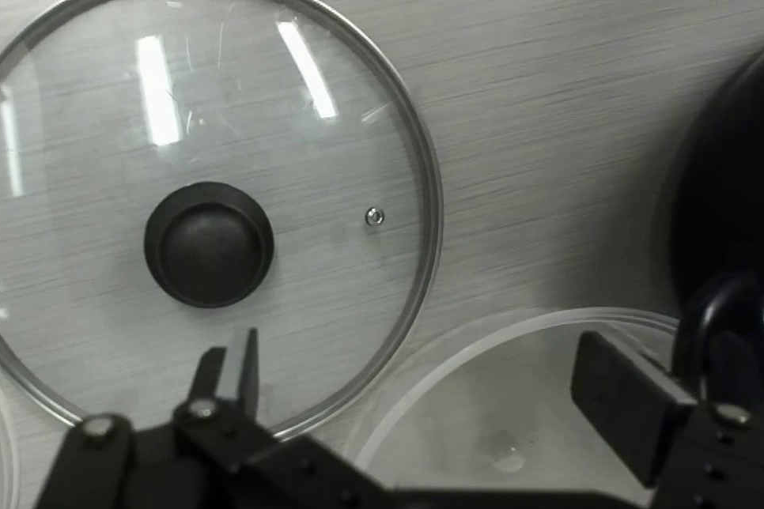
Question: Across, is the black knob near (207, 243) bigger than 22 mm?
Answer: Yep.

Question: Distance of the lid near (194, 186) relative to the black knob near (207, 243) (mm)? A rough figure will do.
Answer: 28

